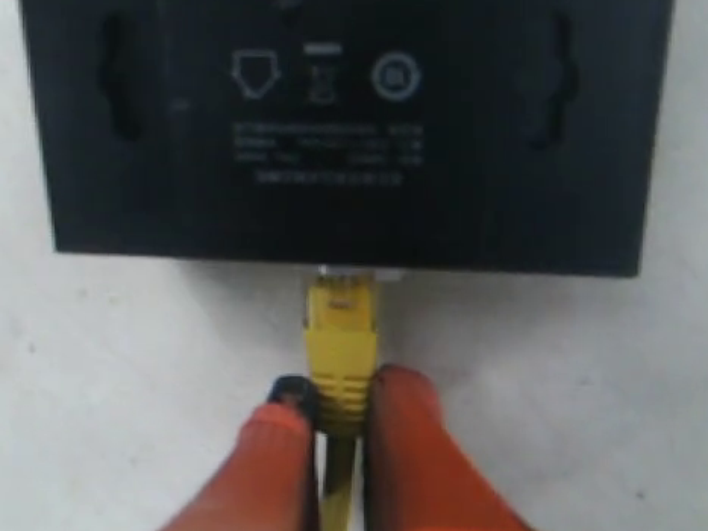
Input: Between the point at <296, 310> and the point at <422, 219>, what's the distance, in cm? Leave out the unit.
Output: 5.1
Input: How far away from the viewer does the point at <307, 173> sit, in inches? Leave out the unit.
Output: 3.8
